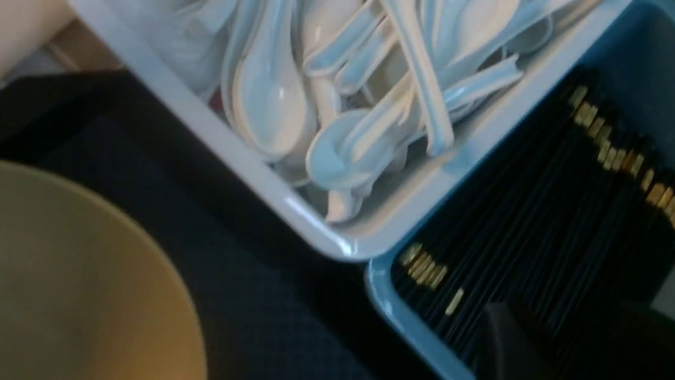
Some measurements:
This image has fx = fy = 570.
Roughly how far is the spot at pixel x=69, y=278 from the spot at pixel x=183, y=81 in the actual scene? Report lengths in inches. Digits only.
Answer: 5.1
Now find how far the spot at pixel x=438, y=193 is from the spot at pixel x=182, y=69. Report lengths in inches. Digits only.
Answer: 6.2
Point to any chopsticks.
Answer: x=572, y=211
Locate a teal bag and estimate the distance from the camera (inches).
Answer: not in view
